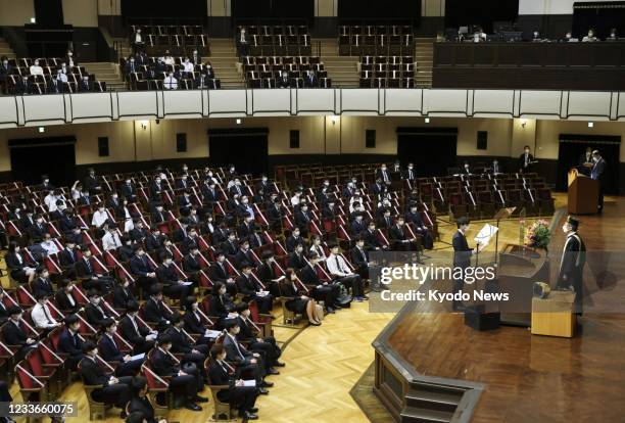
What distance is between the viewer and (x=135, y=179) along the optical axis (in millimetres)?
18391

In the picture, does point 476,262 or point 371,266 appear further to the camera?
point 371,266

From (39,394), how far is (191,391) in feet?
5.61

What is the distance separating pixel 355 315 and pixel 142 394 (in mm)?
4436

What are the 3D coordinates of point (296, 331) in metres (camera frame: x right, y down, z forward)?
(-0.24, 1.81, 11.11)

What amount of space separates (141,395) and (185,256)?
424cm

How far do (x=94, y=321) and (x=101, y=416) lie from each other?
177 cm

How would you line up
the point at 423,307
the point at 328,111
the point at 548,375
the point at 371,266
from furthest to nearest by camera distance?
the point at 328,111 > the point at 371,266 > the point at 423,307 > the point at 548,375

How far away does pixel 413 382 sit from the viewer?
8156 millimetres

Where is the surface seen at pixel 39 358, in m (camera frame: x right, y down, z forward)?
(-3.21, 1.72, 8.67)

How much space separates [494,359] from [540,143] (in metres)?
14.4

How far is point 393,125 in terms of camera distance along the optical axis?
2311cm

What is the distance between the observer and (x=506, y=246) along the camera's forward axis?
10.2 m

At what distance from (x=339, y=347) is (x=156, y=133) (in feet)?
44.1

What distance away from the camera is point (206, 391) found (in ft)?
30.3

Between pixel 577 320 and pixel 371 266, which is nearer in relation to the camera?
pixel 577 320

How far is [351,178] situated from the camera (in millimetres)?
18953

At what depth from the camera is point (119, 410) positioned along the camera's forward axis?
8641 mm

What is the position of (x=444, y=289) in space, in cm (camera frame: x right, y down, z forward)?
(191, 113, 1066)

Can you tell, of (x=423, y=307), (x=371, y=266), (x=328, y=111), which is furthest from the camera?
(x=328, y=111)

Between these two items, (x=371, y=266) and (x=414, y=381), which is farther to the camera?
(x=371, y=266)

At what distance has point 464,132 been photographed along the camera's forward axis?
2272 centimetres

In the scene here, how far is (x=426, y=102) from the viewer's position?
20641 mm
